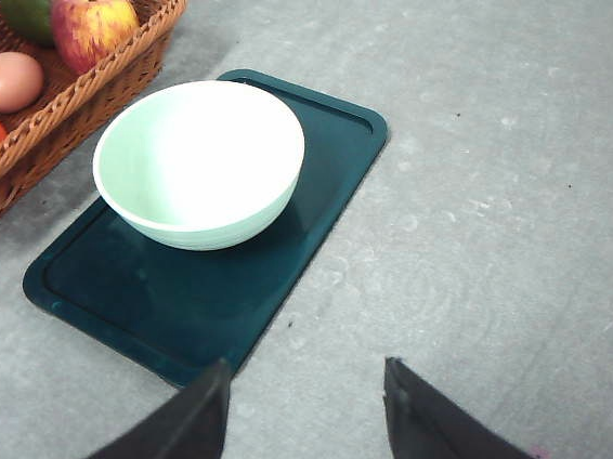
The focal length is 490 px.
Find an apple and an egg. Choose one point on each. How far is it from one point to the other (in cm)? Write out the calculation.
Apple: at (90, 27), depth: about 37.9 cm
Egg: at (8, 80), depth: about 38.6 cm
Offset in the image plane: about 7.8 cm
Depth offset = 38.6 - 37.9 = 0.7 cm
Distance = sqrt(offset in the image plane^2 + depth offset^2) = sqrt(7.8^2 + 0.7^2) = 7.8 cm
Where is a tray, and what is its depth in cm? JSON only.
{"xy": [173, 309], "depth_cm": 31.8}
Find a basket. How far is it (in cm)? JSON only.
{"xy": [75, 105], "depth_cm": 34.9}
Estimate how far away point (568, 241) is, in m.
0.346
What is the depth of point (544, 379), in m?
0.292
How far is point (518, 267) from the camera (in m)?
0.335
